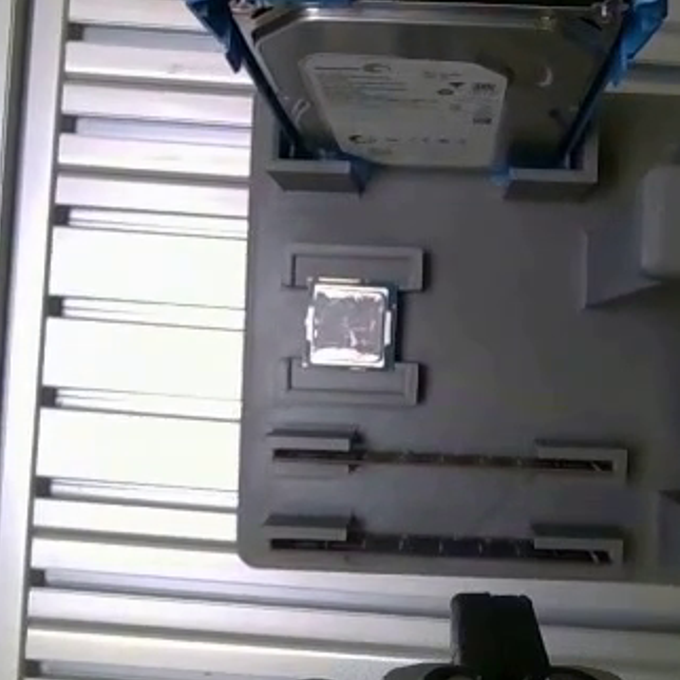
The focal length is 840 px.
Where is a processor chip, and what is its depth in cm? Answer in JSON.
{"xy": [351, 317], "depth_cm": 33.9}
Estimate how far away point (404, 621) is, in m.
0.359
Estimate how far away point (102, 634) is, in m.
0.361
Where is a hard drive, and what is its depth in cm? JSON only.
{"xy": [412, 53], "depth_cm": 22.6}
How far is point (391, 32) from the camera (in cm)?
21.3
